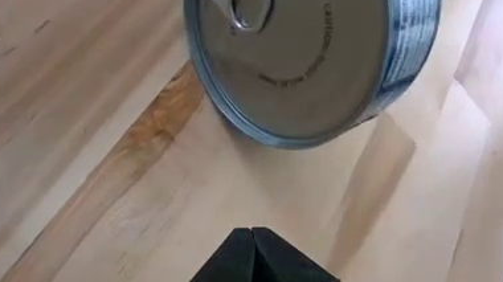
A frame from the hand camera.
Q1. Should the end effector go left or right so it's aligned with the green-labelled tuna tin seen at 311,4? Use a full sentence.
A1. The green-labelled tuna tin seen at 311,4 is positioned to the gripper's right.

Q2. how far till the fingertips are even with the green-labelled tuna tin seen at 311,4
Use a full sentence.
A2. To be level with the green-labelled tuna tin seen at 311,4, the gripper must still advance 0.034 metres.

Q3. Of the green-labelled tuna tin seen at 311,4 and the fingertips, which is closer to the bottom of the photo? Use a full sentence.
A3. The fingertips are closer to the bottom edge than the green-labelled tuna tin seen at 311,4.

